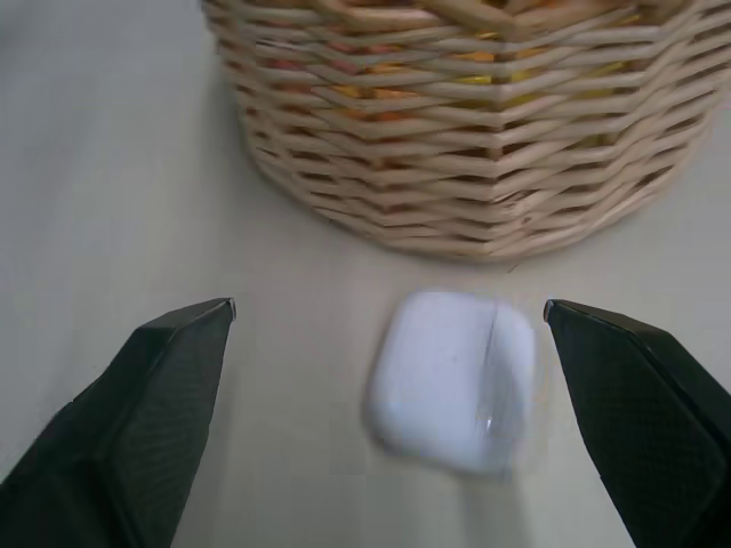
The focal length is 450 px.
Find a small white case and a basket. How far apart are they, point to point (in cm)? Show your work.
Small white case: at (450, 396), depth ≈ 13.8 cm
Basket: at (491, 137), depth ≈ 12.5 cm
Gap in the image plane ≈ 7.7 cm
Depth gap = 13.8 - 12.5 = 1.3 cm
Distance = √(gap in the image plane² + depth gap²) = √(7.7² + 1.3²) = 7.8 cm
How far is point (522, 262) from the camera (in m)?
0.17
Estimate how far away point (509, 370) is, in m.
0.14
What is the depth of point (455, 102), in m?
0.12
